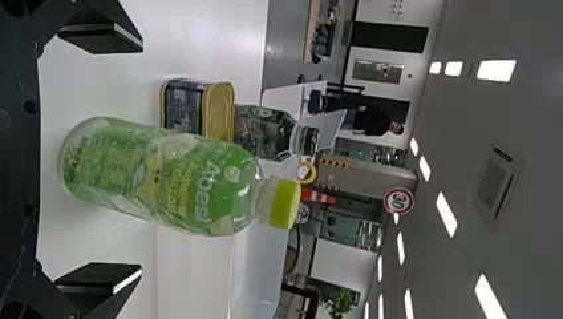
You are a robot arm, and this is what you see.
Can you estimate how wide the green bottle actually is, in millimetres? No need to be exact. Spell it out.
Fifty-nine millimetres.
